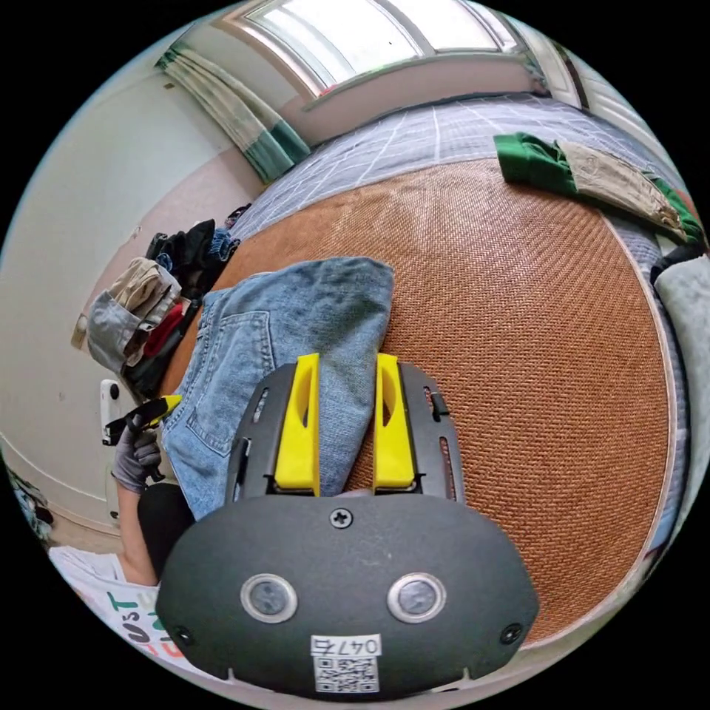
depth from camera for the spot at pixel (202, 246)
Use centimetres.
around 58.4 centimetres
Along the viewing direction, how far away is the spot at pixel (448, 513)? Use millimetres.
around 45 millimetres
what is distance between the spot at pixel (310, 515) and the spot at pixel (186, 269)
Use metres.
around 0.918 metres
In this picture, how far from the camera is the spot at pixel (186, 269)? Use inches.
around 23.0 inches
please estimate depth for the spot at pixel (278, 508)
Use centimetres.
around 4.6 centimetres
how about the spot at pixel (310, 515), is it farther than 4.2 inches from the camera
no
